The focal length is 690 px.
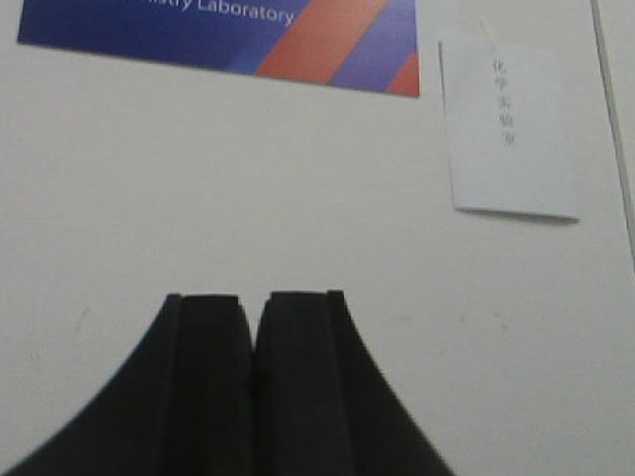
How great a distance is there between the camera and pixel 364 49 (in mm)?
1090

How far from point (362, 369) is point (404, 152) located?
0.992 m

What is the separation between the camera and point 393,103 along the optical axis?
1.083 meters

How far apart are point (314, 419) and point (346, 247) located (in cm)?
91.4

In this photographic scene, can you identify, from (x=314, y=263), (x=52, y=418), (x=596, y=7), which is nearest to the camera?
(x=52, y=418)

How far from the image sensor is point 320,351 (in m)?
0.095

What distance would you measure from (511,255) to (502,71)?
12.41 inches

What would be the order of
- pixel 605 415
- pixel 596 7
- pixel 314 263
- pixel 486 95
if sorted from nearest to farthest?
pixel 314 263 → pixel 605 415 → pixel 486 95 → pixel 596 7

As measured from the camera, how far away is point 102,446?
75 mm

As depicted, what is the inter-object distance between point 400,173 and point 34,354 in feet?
1.883

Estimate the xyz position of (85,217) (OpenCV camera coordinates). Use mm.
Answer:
(-303, -25, 878)

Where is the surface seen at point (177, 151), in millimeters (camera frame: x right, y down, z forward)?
(-196, -122, 945)

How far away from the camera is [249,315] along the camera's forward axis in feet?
3.186

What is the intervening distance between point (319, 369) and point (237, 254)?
85.4cm

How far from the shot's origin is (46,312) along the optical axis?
0.833 meters

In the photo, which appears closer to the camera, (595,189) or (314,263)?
(314,263)

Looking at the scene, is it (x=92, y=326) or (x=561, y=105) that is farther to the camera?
(x=561, y=105)

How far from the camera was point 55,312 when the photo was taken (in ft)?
2.743

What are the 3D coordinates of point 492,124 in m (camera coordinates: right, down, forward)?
(0.281, -0.185, 1.131)

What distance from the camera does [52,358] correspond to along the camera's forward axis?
0.823 m

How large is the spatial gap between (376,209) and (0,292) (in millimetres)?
527

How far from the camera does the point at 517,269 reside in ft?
3.535

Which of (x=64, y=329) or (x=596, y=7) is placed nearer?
(x=64, y=329)
